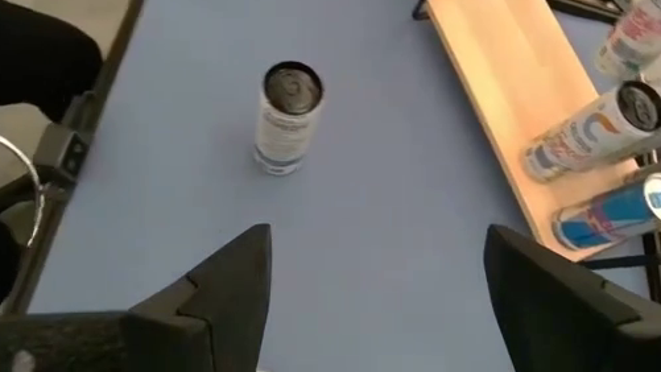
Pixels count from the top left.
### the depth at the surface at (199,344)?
2.5 in

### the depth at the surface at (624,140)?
15.7 in

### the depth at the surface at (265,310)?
3.9 in

